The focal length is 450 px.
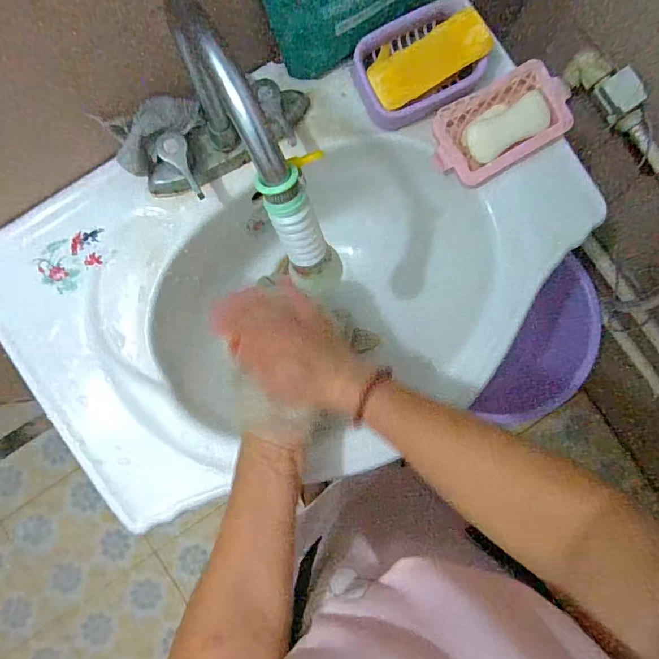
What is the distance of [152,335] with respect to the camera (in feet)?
1.539

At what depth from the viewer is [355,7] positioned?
41.5cm

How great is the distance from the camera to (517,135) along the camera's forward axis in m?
0.455

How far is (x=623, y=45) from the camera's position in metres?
0.568

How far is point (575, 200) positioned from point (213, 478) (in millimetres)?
469

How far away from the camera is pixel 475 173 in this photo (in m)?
0.467

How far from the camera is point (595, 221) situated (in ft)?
1.540

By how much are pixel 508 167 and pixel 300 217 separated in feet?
0.972

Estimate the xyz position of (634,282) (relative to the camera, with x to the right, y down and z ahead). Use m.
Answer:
(0.523, -0.081, 0.773)

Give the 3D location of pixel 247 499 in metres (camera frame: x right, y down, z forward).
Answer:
(-0.064, 0.133, 0.351)

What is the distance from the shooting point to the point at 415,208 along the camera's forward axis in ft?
1.784

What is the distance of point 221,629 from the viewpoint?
0.990ft

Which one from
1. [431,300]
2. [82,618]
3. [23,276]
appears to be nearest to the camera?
[23,276]

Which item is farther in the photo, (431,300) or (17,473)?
(17,473)

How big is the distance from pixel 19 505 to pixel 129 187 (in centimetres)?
112.7

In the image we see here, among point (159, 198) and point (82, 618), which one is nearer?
point (159, 198)

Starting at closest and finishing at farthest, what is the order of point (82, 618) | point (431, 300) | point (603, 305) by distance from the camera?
point (431, 300) → point (603, 305) → point (82, 618)

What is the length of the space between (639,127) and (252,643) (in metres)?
0.728

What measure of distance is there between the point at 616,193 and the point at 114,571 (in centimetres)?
140.1

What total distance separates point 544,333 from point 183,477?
2.537 ft

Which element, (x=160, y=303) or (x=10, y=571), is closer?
(x=160, y=303)

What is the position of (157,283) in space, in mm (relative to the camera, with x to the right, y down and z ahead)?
(-179, -48, 468)

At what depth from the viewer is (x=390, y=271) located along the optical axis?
1.921 feet
